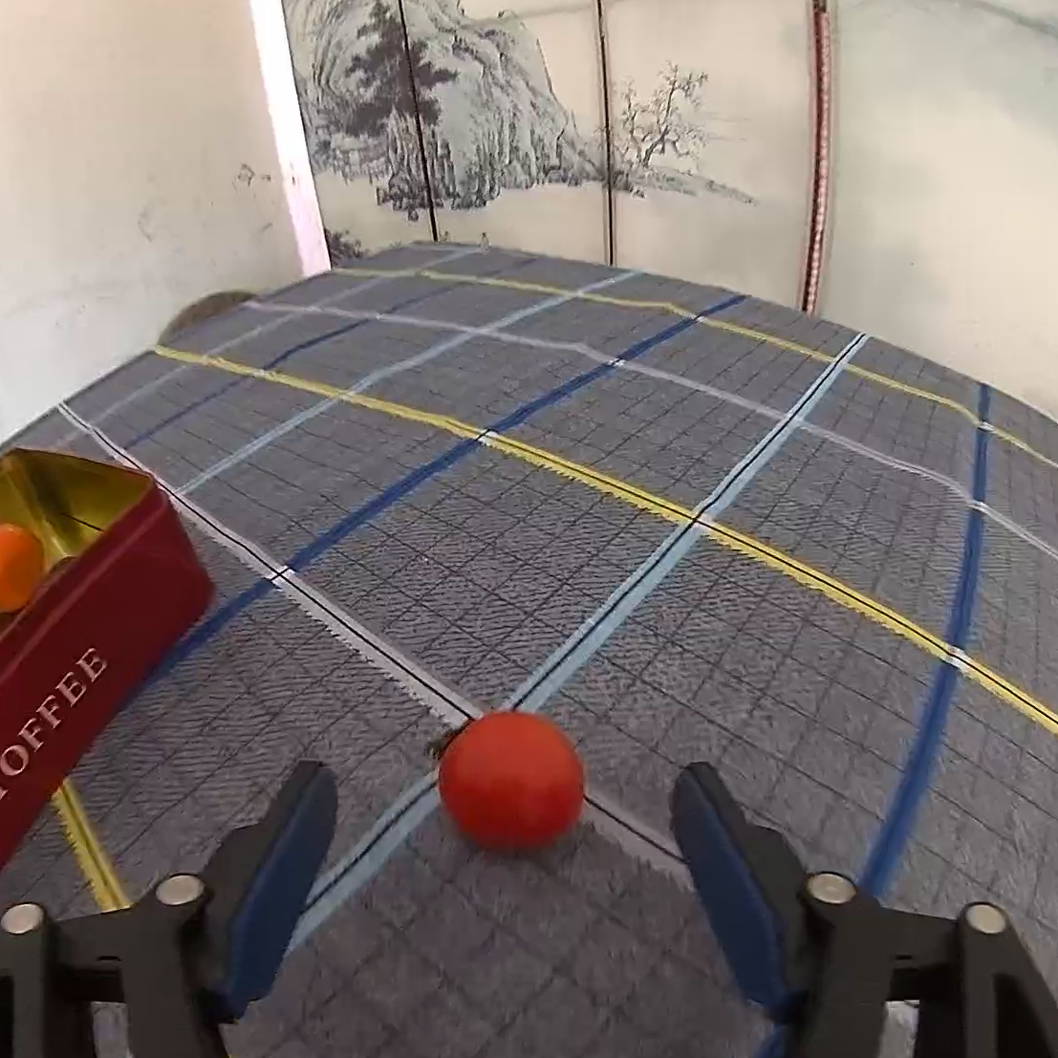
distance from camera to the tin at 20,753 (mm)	129
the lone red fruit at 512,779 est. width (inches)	1.2
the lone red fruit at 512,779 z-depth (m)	0.116
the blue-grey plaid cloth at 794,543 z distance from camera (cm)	19.1
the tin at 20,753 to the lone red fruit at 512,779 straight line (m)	0.148
